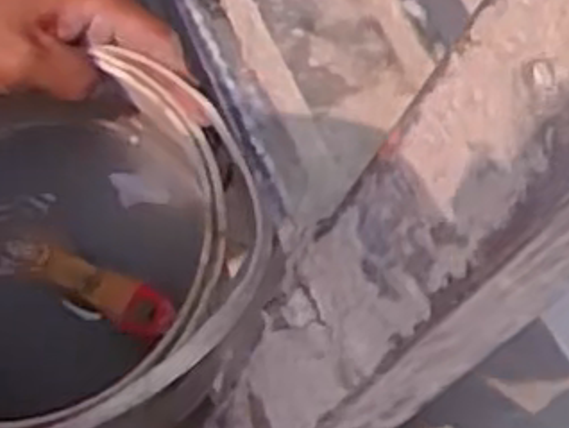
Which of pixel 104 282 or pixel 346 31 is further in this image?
pixel 104 282

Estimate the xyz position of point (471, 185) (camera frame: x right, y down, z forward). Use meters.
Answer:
(0.037, -0.006, 0.227)

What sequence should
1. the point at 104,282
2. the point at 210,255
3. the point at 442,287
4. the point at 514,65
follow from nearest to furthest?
1. the point at 514,65
2. the point at 442,287
3. the point at 210,255
4. the point at 104,282

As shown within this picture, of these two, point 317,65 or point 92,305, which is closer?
point 317,65

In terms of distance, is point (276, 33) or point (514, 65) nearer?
point (514, 65)

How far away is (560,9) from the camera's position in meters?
0.187

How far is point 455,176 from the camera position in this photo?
0.232 metres

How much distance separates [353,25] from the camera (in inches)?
13.46

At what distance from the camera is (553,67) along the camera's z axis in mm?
193

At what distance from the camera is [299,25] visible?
0.336 metres

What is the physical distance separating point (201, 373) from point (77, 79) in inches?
5.94

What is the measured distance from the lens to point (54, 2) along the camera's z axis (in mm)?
498

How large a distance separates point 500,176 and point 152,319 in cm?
35.2

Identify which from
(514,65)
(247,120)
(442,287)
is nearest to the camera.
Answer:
(514,65)

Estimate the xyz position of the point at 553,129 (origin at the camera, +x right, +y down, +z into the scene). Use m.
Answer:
(0.047, -0.015, 0.200)

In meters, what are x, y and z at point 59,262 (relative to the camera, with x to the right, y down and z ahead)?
(-0.113, 0.024, 0.587)

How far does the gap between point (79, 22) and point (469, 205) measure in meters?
0.312

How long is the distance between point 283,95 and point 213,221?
186mm

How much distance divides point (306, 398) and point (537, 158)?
6.16 inches

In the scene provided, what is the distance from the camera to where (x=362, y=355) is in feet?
0.975

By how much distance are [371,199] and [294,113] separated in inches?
2.76

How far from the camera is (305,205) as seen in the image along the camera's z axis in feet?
1.037

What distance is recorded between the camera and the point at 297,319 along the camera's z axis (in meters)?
0.311
